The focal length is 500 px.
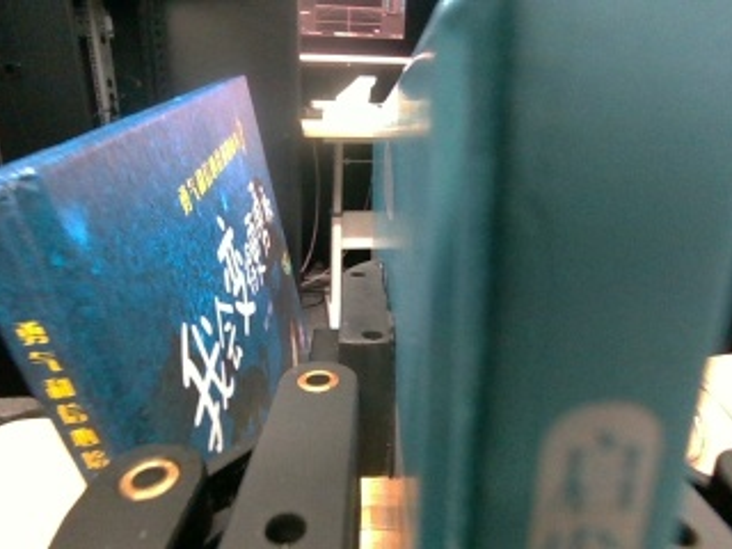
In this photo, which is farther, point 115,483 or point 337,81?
point 337,81

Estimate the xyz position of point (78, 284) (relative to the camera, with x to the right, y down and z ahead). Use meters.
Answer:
(-0.044, 0.002, 0.076)

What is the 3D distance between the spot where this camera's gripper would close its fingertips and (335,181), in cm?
165.4

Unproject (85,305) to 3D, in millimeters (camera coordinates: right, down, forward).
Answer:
(-44, 5, 77)

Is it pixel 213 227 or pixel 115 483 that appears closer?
pixel 115 483

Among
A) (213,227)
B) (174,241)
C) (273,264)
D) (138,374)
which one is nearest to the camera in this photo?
(138,374)

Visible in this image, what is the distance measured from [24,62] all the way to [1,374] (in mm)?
720

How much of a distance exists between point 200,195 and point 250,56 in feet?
4.893

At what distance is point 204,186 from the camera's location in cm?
14.9

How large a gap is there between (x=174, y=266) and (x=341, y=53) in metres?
1.645

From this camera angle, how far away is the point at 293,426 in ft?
0.231

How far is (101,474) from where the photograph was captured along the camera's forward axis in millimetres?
62

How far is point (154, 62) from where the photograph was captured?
5.331 feet

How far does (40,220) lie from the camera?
0.216 feet

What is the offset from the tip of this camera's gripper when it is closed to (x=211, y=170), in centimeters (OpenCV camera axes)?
(-5.8, -4.1, 4.7)

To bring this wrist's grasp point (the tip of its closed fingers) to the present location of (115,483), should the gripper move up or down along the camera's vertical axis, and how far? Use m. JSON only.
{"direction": "down", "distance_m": 0.018}

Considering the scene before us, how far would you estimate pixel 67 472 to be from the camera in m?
0.386

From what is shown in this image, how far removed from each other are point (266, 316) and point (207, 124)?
8.0 centimetres

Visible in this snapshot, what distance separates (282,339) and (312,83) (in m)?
1.508

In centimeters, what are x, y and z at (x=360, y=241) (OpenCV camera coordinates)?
(-2.2, -12.5, 188.5)

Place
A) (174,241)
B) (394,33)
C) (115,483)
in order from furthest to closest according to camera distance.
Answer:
1. (394,33)
2. (174,241)
3. (115,483)

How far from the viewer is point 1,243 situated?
0.208 feet

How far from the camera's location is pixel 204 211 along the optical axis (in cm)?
14.5

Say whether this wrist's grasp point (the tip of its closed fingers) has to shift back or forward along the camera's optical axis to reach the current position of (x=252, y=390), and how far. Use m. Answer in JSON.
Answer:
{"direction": "forward", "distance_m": 0.053}

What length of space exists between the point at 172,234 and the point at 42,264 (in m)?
0.050

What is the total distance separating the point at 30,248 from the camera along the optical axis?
2.61 inches

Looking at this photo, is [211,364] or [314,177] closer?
[211,364]
